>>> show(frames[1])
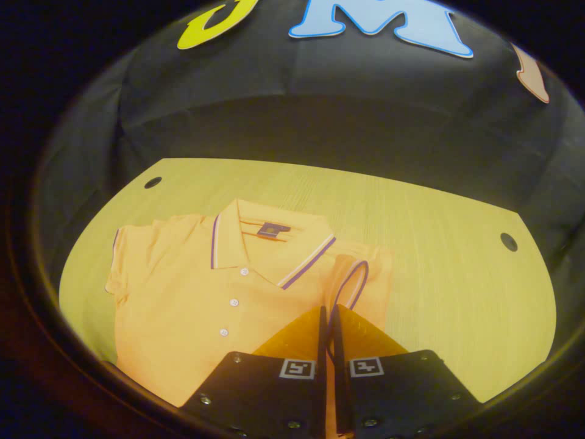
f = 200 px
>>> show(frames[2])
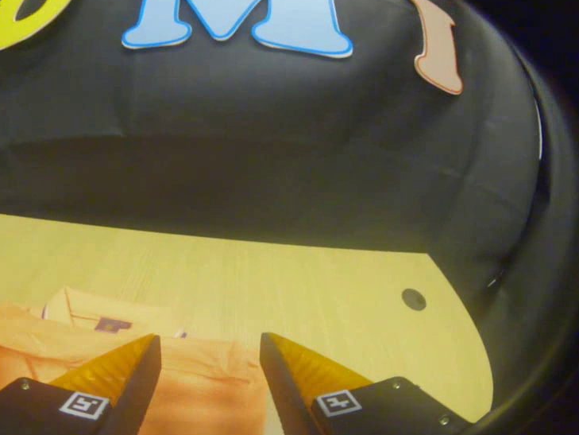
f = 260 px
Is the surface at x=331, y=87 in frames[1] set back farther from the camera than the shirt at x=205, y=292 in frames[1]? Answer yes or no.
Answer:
Yes
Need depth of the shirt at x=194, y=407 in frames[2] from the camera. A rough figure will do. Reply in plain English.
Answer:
Measured from the camera, the shirt at x=194, y=407 in frames[2] is 15 cm away.
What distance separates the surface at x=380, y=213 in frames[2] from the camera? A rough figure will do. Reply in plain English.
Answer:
The distance between the lens and the surface at x=380, y=213 in frames[2] is 45 cm.
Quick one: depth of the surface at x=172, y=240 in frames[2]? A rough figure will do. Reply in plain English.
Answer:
Measured from the camera, the surface at x=172, y=240 in frames[2] is 36 cm away.
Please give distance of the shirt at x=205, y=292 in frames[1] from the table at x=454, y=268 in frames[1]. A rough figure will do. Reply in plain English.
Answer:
distance from the shirt at x=205, y=292 in frames[1] to the table at x=454, y=268 in frames[1] is roughly 31 cm
